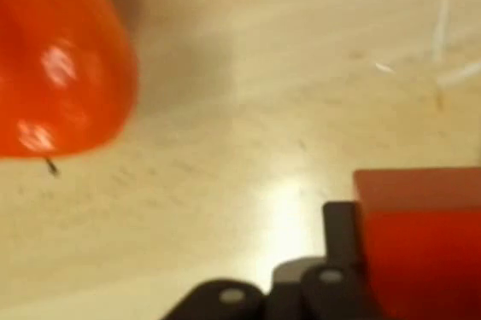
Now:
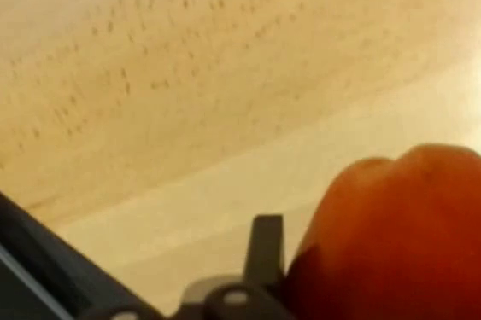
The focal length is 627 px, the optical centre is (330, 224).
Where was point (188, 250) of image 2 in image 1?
out of view
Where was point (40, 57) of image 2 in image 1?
out of view
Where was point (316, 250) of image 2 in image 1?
moved
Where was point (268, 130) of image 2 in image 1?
[68, 287]
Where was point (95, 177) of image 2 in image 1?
out of view
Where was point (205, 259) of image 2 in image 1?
out of view
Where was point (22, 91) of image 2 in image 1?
out of view
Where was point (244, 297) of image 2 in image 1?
on the gripper
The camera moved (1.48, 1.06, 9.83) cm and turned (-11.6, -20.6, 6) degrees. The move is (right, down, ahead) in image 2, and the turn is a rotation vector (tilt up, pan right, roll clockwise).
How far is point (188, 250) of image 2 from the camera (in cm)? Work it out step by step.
Match in image 1: out of view, so can't triangulate
Depth by eye ≈ 35.4 cm
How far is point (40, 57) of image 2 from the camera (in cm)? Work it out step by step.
Match in image 1: out of view, so can't triangulate
Depth by eye ≈ 26.5 cm
